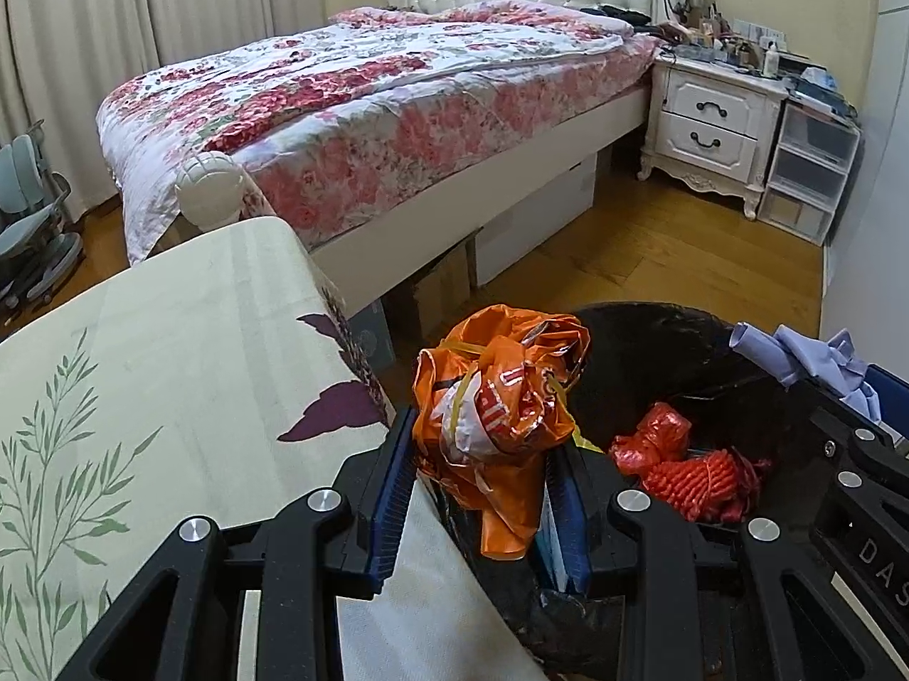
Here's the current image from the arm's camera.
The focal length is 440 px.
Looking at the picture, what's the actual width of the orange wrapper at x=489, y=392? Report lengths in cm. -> 3.2 centimeters
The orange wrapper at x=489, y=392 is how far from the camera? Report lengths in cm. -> 8.8 centimeters
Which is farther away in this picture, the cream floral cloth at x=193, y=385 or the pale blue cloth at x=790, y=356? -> the cream floral cloth
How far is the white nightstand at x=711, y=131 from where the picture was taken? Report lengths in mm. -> 1403 millimeters
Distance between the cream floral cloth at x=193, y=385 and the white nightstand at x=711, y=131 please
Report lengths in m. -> 1.739 meters
